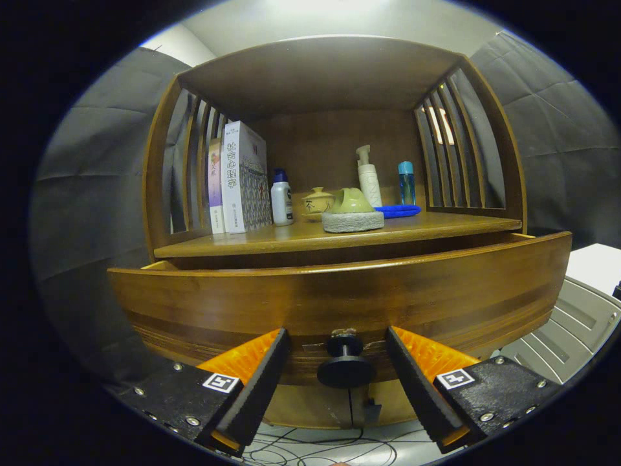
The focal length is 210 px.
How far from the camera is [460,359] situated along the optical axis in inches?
2.71

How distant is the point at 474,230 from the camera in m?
0.20

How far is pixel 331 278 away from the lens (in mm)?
134

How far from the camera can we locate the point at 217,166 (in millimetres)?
392

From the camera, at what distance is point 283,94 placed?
16.08 inches

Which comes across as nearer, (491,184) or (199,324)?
(199,324)

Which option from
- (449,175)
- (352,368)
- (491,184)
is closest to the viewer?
(352,368)

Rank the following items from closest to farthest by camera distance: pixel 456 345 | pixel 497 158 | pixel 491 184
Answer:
pixel 456 345 < pixel 497 158 < pixel 491 184

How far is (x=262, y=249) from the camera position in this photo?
0.22m

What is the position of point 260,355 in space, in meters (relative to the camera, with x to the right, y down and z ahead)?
(-0.033, 0.084, 0.106)

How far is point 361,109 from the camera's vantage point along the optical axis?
0.51m

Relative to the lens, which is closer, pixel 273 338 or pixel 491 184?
pixel 273 338

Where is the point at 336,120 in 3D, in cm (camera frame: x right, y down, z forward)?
(6.3, -37.0, 52.0)

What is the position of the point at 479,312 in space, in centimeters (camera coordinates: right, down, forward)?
(14.0, 7.6, 12.3)

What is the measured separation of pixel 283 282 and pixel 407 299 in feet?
0.29

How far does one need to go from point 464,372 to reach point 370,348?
9.2 centimetres

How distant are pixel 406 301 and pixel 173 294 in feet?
0.63

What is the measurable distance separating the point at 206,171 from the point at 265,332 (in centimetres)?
38.8

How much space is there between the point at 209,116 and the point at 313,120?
0.958 ft

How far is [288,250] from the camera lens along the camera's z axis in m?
0.22

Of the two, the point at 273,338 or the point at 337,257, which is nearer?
the point at 273,338

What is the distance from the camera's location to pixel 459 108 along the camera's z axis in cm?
26.0

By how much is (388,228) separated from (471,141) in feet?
0.87
